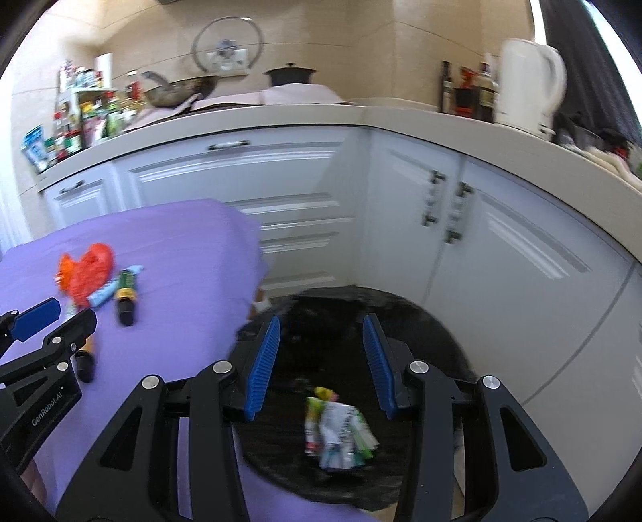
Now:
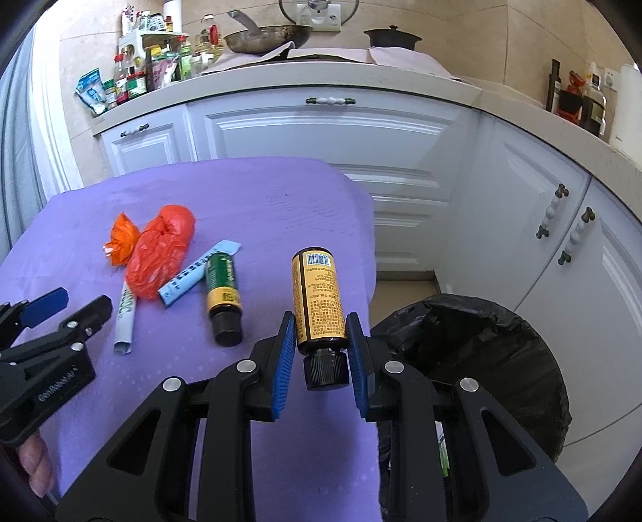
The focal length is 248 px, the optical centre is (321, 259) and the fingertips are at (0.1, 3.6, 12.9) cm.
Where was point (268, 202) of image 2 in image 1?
[167, 236]
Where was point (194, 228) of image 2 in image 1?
[113, 259]
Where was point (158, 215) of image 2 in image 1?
[88, 251]
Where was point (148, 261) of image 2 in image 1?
[83, 280]
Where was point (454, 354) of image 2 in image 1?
[339, 340]
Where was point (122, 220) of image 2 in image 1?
[65, 258]
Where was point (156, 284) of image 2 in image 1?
[88, 295]
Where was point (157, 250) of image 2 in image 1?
[88, 273]
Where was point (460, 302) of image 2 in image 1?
[330, 292]
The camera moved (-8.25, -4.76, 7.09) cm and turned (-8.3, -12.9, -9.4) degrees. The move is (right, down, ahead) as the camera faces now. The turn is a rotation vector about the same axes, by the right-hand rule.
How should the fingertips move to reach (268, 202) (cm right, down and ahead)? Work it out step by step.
Match in image 1: (167, 236)
Lens distortion: too large to triangulate
Depth ≈ 27.2 cm
Right of the camera ≈ -6.1 cm
Down from the camera ≈ -6.5 cm
From the fingertips = (right, down, depth) − fingertips = (-6.1, -6.5, 27.2) − (0.1, 3.6, 12.9) = (-6.2, -10.1, 14.3) cm
Between the fingers? no
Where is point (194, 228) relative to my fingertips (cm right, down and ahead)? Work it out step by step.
Match in image 1: (113, 259)
Lens distortion: too large to triangulate
Depth ≈ 21.1 cm
Right of the camera ≈ -12.1 cm
Down from the camera ≈ -3.0 cm
From the fingertips = (right, down, depth) − fingertips = (-12.1, -3.0, 21.1) − (0.1, 3.6, 12.9) = (-12.2, -6.6, 8.2) cm
Between the fingers? no
